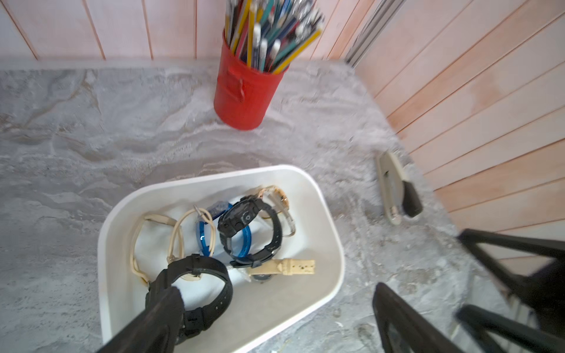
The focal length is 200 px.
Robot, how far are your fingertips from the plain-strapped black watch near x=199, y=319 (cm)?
16.3 cm
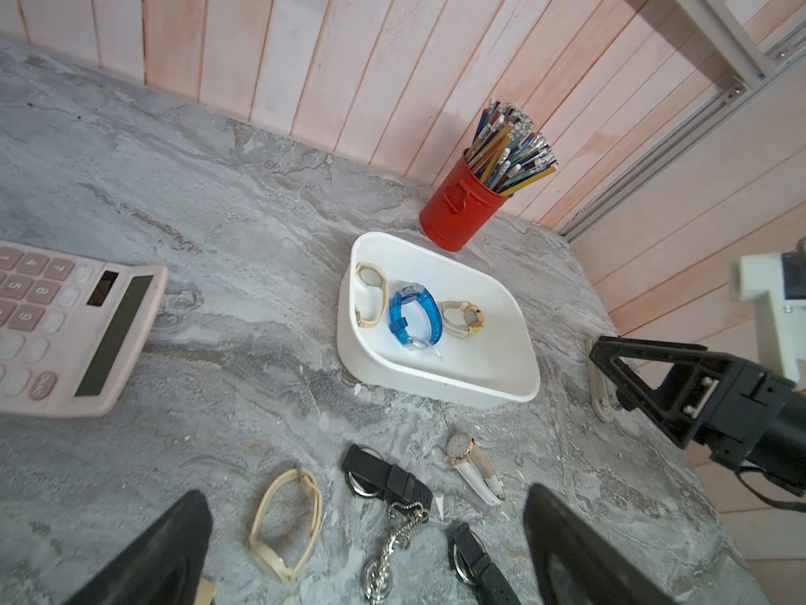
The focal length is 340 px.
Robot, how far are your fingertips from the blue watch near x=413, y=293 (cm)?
31.9 cm
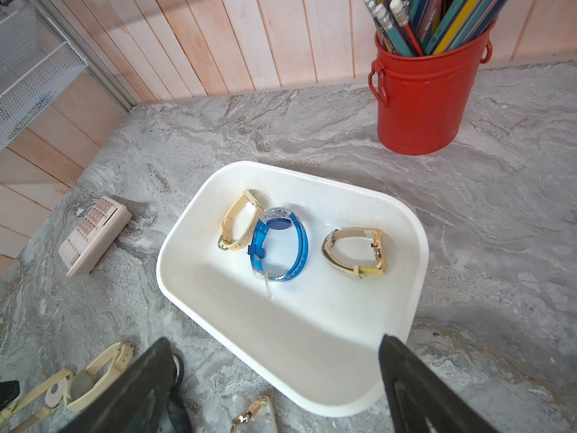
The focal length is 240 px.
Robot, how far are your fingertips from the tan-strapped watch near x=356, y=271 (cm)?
16.0 cm
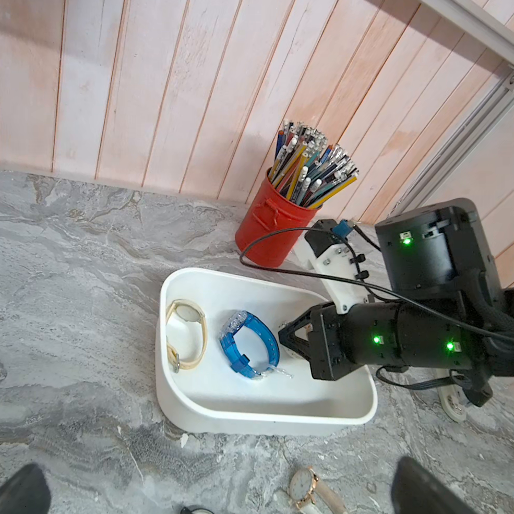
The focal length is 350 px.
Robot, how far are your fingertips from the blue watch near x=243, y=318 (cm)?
32.1 cm
